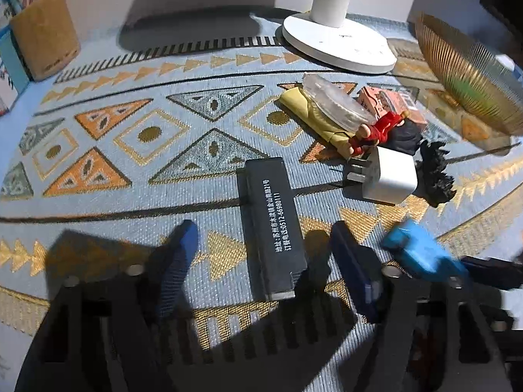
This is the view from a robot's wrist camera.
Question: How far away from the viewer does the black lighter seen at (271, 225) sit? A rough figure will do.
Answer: approximately 12 cm

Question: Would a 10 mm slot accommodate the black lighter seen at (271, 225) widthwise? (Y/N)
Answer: N

